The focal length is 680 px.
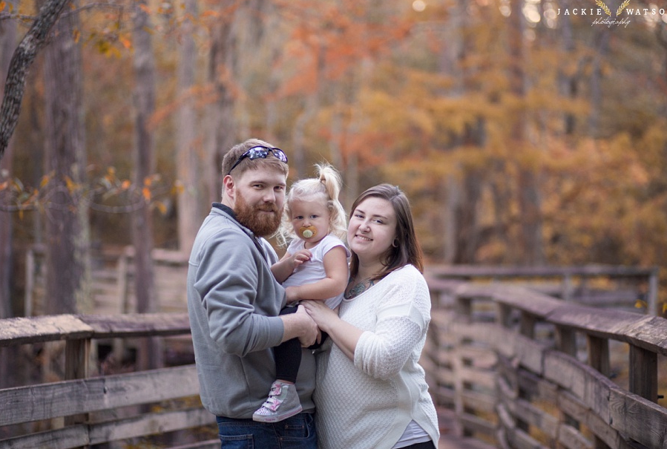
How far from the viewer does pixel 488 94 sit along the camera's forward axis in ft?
41.2

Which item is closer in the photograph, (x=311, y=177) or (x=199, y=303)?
(x=199, y=303)

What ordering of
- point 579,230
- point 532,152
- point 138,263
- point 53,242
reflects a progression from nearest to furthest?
point 53,242, point 138,263, point 532,152, point 579,230

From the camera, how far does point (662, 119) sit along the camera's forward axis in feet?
53.8

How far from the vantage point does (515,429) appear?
465 centimetres

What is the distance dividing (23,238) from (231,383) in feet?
43.5

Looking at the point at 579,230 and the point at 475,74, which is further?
the point at 579,230

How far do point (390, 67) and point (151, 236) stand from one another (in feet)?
24.6

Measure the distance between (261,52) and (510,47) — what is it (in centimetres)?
1506

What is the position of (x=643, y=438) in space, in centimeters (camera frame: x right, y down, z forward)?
(122, 84, 267)

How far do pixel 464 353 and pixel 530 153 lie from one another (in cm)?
648

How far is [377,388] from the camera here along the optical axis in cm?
245

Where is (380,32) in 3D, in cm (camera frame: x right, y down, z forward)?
(94, -387, 1363)

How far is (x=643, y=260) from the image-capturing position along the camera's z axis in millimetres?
14223

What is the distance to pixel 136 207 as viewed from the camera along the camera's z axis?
6.77 m

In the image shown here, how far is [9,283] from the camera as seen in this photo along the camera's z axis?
36.2 ft

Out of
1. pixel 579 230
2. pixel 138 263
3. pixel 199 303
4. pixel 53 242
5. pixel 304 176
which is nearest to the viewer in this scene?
pixel 199 303

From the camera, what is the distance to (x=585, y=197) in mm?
14967

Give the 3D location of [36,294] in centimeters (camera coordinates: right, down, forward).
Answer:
(-547, 128, 1239)

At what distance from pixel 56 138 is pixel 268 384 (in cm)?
493

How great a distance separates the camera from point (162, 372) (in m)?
3.33

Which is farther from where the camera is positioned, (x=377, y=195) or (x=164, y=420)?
(x=164, y=420)

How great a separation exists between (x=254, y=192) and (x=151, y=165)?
7.51 metres
